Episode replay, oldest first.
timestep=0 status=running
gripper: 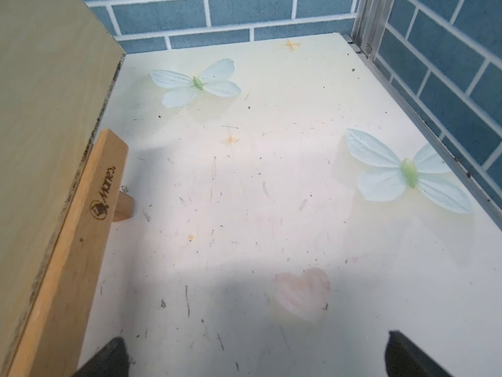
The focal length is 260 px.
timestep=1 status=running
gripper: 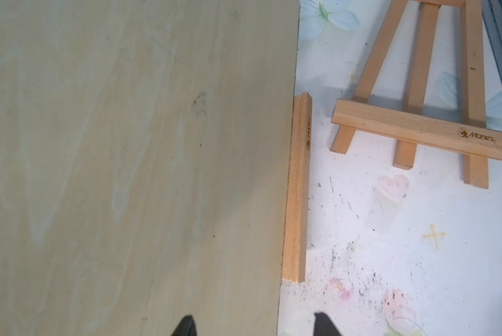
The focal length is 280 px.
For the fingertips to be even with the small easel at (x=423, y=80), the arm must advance 30.9cm.
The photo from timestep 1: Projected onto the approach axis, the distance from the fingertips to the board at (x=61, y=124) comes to 4.2cm.
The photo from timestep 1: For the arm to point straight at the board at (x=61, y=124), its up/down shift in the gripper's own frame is 5.3cm up.
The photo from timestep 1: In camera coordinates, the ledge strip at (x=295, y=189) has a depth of 30.4cm.
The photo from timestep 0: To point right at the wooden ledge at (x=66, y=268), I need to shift 8.4cm left and 0.6cm up.
